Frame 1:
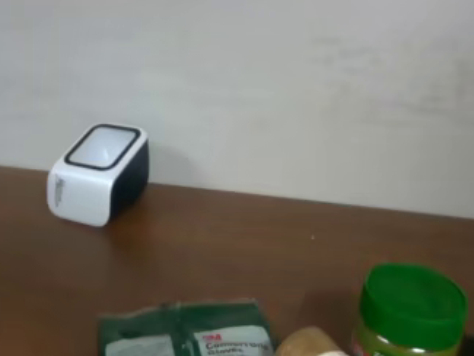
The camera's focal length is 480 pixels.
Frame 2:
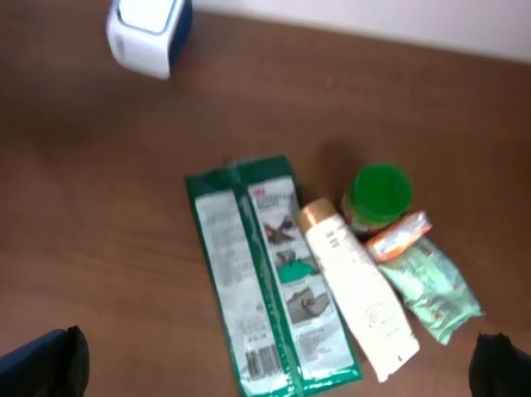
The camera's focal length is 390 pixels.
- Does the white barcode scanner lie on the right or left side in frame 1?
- left
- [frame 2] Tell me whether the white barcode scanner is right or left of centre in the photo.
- left
